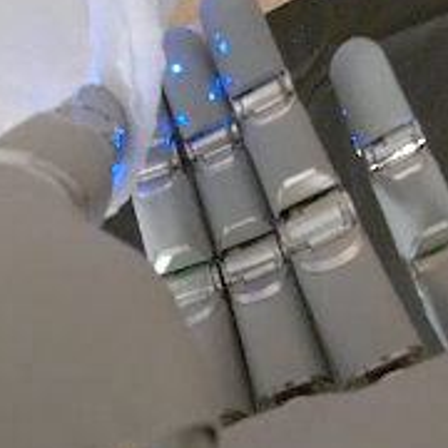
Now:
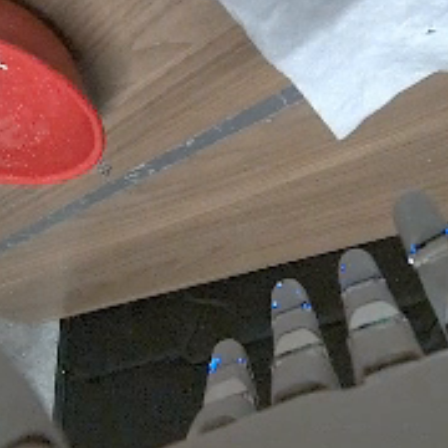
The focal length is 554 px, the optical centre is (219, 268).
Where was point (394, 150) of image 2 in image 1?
out of view
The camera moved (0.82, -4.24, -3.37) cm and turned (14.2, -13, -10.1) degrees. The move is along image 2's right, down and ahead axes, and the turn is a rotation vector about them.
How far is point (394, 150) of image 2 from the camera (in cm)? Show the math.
Same point in image 1: out of view, so can't triangulate
Depth ≈ 44.4 cm
